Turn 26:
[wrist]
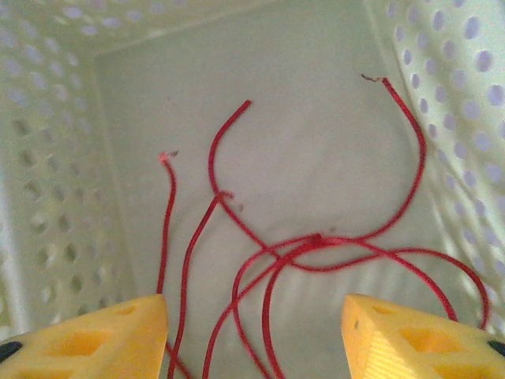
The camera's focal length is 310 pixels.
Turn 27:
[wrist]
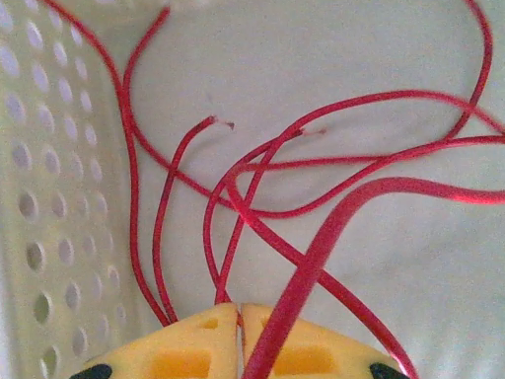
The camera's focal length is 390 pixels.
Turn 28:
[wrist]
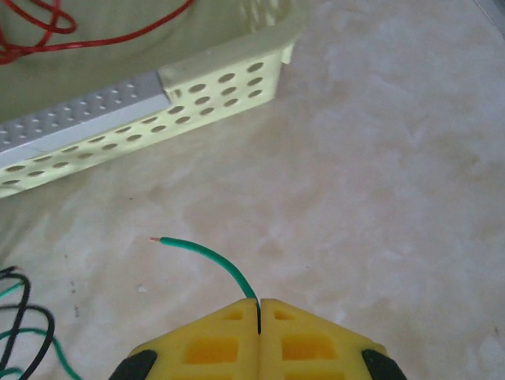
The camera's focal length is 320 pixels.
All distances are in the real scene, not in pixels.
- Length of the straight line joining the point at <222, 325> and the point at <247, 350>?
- That's roughly 12 mm.
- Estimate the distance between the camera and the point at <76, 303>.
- 189 mm.
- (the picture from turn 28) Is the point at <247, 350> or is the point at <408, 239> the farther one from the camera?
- Probably the point at <408, 239>.
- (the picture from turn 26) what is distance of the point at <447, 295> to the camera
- Maybe 179 mm.
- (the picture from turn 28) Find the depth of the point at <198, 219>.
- It's 195 mm away.
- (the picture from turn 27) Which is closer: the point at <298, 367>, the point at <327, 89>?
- The point at <298, 367> sits closer.
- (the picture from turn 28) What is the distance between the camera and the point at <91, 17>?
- Looks like 217 mm.
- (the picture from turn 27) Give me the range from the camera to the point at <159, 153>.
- That's 175 mm.
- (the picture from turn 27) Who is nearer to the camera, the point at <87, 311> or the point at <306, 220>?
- The point at <87, 311>, it seems.
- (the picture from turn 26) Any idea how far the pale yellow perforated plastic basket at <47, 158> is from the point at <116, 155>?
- About 60 mm.
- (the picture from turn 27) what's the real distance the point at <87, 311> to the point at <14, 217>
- Somewhere around 45 mm.
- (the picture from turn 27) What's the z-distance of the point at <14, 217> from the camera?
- About 102 mm from the camera.
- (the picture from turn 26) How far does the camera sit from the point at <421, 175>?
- It's 185 mm away.
